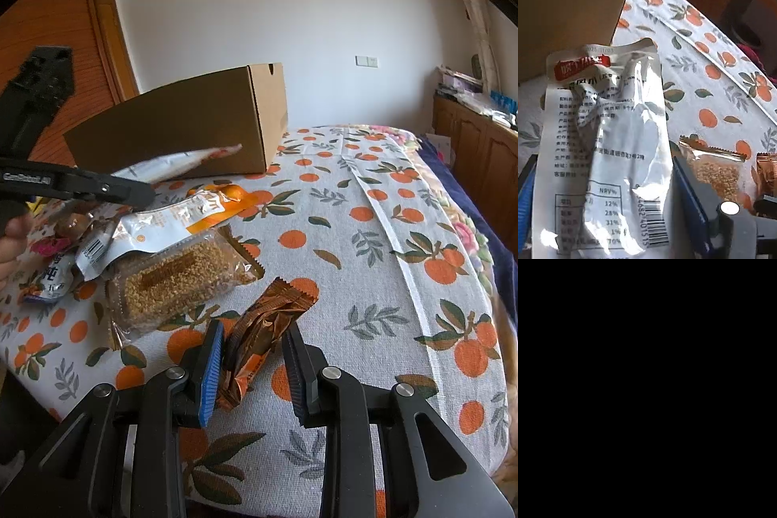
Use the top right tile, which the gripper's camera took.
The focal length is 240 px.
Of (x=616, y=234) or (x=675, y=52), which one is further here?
(x=675, y=52)

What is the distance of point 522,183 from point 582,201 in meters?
0.025

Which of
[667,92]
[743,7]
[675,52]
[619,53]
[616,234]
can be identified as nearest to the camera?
[616,234]

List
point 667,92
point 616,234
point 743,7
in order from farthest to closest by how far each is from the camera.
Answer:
1. point 743,7
2. point 667,92
3. point 616,234

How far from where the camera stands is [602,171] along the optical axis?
95 millimetres

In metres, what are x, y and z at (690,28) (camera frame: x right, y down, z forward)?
(0.059, -0.128, 0.292)

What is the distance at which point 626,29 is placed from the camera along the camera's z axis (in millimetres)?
246

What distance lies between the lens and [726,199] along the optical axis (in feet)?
0.554

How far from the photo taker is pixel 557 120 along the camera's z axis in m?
0.117

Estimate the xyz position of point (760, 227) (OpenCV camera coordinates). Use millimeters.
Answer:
(43, 37, 79)

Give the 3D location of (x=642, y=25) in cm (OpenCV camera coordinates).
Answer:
(-0.4, -11.8, 25.9)

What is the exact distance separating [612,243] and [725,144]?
0.537 feet

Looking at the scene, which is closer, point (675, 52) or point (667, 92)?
point (667, 92)

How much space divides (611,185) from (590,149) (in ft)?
0.065

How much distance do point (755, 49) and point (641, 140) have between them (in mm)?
1565

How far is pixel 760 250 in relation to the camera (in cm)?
7.5

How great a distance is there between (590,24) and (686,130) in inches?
4.65

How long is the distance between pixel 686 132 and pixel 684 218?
4.69 inches

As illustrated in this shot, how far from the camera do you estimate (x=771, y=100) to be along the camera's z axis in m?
0.282

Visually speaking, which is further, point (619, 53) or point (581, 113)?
point (619, 53)

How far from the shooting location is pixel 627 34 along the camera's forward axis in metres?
0.242

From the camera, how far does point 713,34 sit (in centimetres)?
30.5

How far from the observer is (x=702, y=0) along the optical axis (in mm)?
1247
